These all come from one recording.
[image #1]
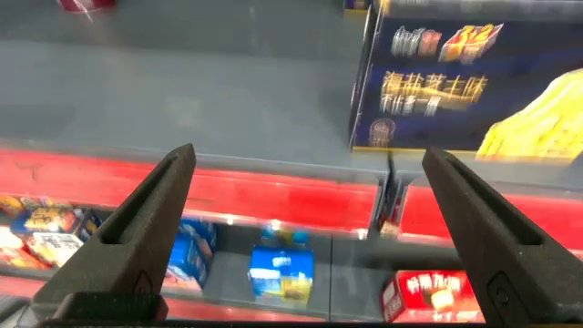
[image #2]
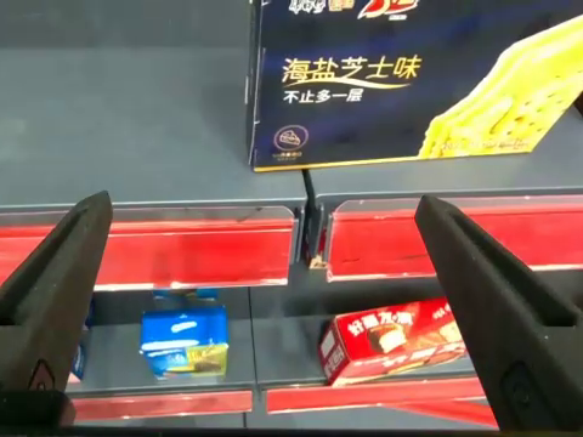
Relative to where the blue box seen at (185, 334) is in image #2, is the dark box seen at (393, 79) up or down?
Up.

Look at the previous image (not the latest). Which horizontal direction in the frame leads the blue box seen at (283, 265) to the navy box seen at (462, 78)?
Right.

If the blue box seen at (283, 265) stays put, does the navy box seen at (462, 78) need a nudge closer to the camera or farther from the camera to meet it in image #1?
Farther.

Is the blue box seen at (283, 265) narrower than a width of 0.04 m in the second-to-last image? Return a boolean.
False

